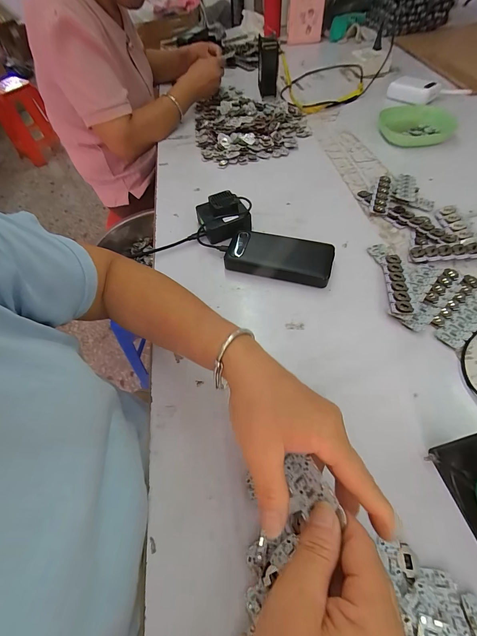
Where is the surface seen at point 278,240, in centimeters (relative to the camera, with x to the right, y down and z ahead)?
(6.1, -12.3, 44.4)

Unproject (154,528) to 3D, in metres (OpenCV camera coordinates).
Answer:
(-0.081, 0.199, 0.277)

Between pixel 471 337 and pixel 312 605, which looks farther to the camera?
pixel 471 337

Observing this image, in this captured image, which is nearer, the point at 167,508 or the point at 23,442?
the point at 23,442

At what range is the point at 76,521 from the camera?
0.652 ft

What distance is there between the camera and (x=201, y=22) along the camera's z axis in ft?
3.51

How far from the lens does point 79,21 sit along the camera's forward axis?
19.41 inches

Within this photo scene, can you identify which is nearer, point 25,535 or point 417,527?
point 25,535

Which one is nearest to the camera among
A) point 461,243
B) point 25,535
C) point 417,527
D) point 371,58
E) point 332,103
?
point 25,535

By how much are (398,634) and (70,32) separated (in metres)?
0.85

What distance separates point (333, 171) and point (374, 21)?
1123 millimetres

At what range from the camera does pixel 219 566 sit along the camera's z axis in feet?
0.85

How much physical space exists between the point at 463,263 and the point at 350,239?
0.16 meters

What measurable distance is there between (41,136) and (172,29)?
1669mm

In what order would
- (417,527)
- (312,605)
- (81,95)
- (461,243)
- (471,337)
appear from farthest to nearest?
(81,95) > (461,243) > (471,337) > (417,527) > (312,605)

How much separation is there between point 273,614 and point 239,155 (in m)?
0.68

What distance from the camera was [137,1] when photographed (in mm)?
568

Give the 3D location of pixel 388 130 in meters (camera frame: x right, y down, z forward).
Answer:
(0.333, -0.420, 0.631)

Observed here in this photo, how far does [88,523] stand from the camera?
8.08 inches

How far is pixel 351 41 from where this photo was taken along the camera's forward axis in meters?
1.08

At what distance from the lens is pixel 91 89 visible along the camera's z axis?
1.807 ft

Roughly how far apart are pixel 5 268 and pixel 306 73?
3.704 ft

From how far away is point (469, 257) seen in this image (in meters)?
0.42
